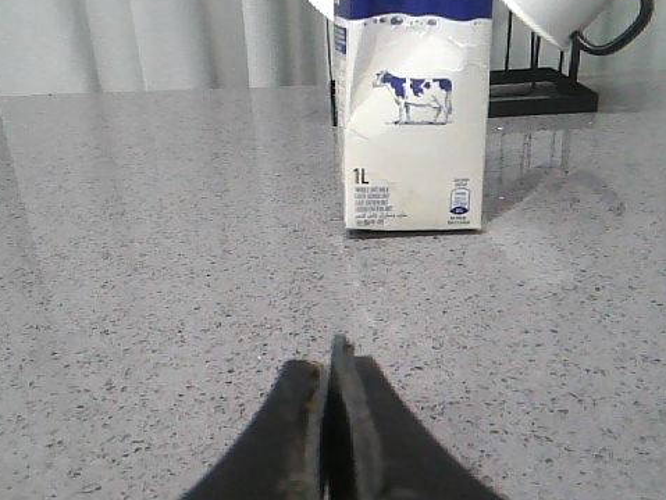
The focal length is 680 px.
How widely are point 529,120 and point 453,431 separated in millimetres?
409

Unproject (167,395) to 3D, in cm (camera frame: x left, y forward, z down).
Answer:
(6.2, 25.5, 5.4)

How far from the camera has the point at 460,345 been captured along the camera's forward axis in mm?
275

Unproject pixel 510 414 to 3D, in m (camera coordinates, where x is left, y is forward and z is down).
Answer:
(-0.061, 0.235, 0.056)

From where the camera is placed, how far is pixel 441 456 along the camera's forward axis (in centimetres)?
8.4

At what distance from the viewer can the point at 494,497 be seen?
0.244 feet

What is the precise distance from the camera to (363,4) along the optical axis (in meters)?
0.324

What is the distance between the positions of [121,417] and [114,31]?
61.3cm

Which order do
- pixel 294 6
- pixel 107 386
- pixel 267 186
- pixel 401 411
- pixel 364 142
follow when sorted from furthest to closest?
pixel 294 6, pixel 267 186, pixel 364 142, pixel 107 386, pixel 401 411

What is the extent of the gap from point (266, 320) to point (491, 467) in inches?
4.86

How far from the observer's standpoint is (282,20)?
2.453ft

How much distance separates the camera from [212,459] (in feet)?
0.729

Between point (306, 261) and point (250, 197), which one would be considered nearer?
point (306, 261)

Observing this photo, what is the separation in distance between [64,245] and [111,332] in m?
0.114

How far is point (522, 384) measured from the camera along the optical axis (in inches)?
9.88

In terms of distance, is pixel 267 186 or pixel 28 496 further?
pixel 267 186

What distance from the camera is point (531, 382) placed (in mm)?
251

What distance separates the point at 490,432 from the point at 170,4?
0.646m

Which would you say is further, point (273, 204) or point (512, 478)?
point (273, 204)

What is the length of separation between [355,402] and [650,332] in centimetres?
21.6

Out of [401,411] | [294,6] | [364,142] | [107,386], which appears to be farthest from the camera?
[294,6]

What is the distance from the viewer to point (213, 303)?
31.8 cm

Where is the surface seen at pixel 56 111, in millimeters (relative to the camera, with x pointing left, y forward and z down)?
(281, 694, -141)
